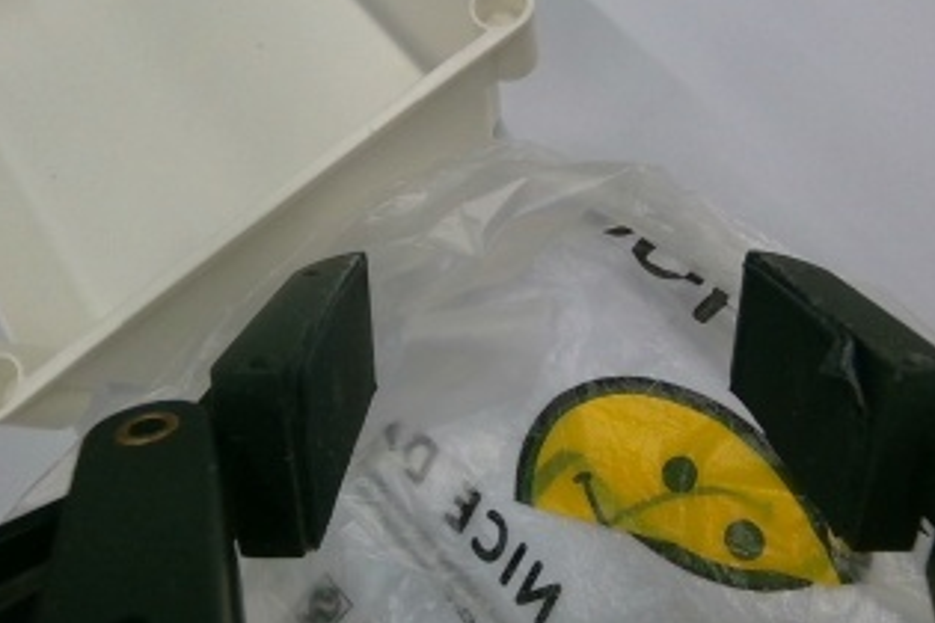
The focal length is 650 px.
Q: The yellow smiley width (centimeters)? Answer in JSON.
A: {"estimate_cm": 5.1}
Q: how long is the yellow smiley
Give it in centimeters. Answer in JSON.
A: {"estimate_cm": 9.8}
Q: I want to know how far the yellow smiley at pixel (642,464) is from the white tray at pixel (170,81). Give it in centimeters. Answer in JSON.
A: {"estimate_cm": 26.2}
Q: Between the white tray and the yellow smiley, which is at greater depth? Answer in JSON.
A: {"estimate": "white tray"}
